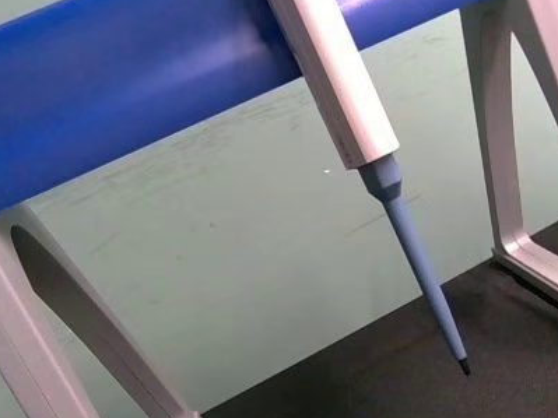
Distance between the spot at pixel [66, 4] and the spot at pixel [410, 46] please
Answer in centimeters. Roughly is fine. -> ~52 centimeters.
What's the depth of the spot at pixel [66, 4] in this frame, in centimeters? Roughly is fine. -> ~25 centimeters.
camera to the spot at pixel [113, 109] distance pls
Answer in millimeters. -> ~246 millimeters.
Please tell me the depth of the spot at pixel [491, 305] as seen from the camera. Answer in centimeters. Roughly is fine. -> ~37 centimeters.
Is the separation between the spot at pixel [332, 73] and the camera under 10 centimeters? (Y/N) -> N.
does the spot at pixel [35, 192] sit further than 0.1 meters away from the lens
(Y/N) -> Y.
